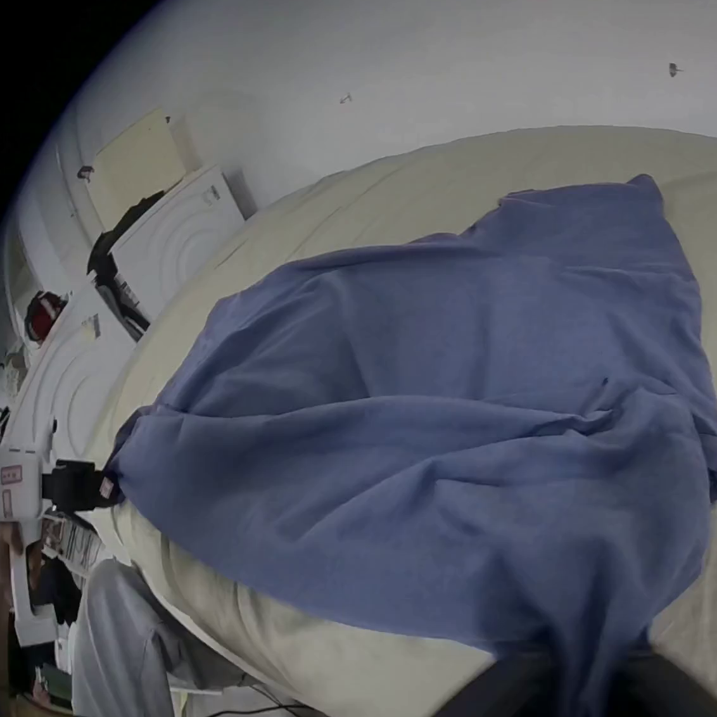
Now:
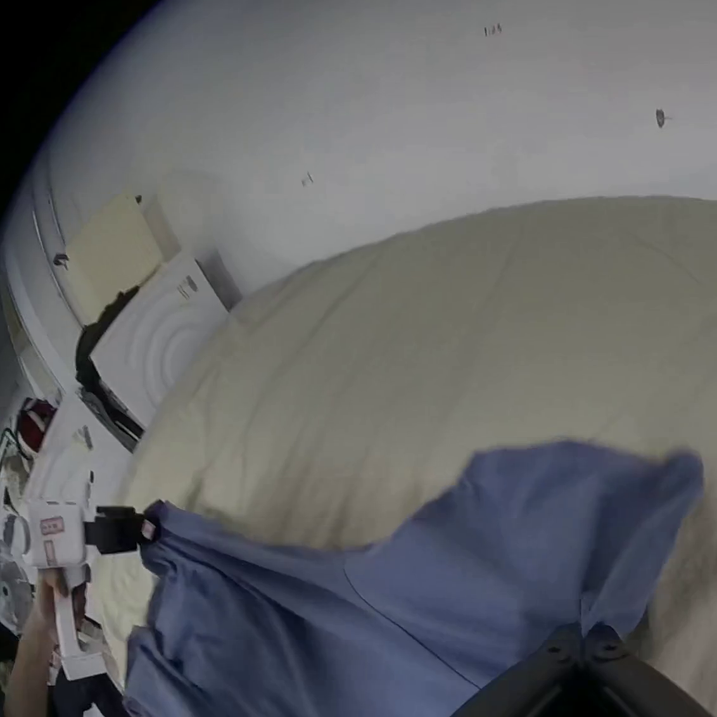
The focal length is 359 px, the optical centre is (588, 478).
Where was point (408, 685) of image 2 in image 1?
[464, 307]
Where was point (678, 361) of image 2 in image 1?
[676, 188]
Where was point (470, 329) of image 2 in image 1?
[516, 173]
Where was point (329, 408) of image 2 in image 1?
[390, 216]
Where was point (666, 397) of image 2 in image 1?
[668, 199]
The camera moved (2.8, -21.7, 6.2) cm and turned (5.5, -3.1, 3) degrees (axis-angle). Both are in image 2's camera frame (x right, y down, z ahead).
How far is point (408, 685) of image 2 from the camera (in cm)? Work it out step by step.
In image 1: (464, 307)
Lens distortion: too large to triangulate
Depth by eye ≈ 17.6 cm
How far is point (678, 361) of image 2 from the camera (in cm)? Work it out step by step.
In image 1: (676, 188)
Lens distortion: too large to triangulate
Depth by eye ≈ 29.3 cm
